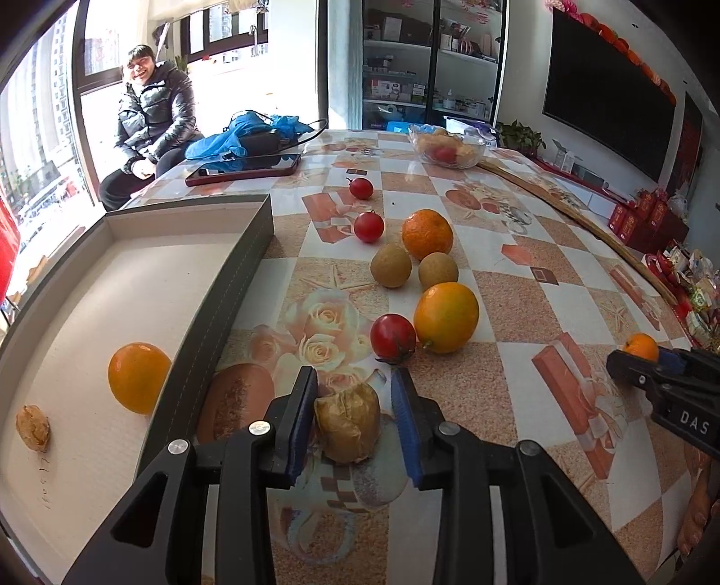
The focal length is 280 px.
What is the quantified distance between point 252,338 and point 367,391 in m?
0.07

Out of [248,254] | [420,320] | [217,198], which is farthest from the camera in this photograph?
[217,198]

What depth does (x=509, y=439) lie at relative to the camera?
0.10 metres

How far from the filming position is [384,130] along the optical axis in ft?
5.07

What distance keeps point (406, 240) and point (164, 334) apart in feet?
0.55

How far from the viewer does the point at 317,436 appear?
108 millimetres

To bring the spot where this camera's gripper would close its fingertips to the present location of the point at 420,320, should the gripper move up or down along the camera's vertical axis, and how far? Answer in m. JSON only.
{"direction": "up", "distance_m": 0.029}

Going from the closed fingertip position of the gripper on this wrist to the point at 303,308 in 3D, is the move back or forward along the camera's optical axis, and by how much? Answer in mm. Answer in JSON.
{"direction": "forward", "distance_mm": 28}

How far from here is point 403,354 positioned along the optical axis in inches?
4.92

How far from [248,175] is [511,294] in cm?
32.1

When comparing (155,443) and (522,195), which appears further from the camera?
(522,195)

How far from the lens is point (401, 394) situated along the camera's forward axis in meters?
0.10

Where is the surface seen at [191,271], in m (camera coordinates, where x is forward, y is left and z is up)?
(0.178, 0.119, 0.027)

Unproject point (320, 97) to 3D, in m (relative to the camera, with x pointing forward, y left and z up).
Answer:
(1.140, 0.171, 1.104)

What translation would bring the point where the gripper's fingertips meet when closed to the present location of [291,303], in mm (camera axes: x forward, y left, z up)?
(30, 36, 37)

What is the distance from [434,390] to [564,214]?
353mm

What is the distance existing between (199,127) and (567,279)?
1743 millimetres

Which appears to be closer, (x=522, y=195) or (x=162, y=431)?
(x=162, y=431)

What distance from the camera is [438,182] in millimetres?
308

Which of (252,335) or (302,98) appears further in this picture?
(302,98)

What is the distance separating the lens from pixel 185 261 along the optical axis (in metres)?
0.19

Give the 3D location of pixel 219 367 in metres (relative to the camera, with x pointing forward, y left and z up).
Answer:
(0.130, 0.070, -0.031)

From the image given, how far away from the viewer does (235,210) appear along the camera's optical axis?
0.20m

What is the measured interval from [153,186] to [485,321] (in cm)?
45.8

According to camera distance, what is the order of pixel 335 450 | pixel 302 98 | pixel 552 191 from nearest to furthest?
pixel 335 450 < pixel 552 191 < pixel 302 98

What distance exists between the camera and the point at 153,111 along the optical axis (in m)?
0.76

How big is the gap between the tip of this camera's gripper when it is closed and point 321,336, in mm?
30
